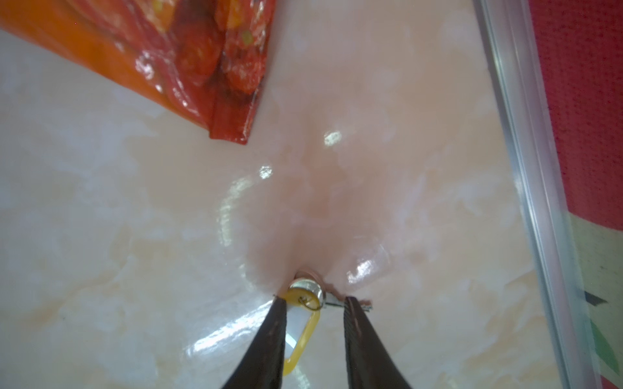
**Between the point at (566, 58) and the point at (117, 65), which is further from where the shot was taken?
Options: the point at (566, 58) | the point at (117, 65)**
the point at (566, 58)

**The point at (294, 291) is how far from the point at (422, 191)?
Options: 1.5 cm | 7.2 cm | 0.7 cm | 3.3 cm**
7.2 cm

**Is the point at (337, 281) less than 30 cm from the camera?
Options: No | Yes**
Yes

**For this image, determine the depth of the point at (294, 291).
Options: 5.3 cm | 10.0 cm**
10.0 cm

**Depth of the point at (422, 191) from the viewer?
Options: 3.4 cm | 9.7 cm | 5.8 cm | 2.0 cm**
9.7 cm

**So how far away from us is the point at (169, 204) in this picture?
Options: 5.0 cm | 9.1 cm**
9.1 cm

